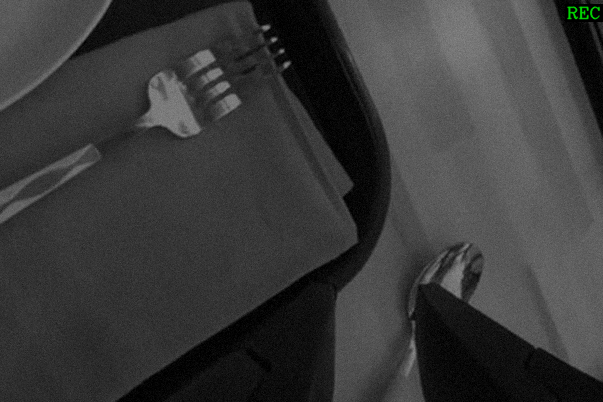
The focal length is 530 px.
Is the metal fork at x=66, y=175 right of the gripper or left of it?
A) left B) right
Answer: A
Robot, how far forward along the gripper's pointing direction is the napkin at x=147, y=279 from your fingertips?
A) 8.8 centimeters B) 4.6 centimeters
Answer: A
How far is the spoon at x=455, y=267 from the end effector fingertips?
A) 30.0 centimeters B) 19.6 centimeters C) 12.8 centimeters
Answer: B
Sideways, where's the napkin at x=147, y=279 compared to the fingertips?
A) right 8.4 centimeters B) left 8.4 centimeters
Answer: B
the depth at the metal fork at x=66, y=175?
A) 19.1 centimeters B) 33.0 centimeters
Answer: A
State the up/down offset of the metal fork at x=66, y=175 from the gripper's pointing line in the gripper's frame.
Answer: Up 0.4 centimeters.
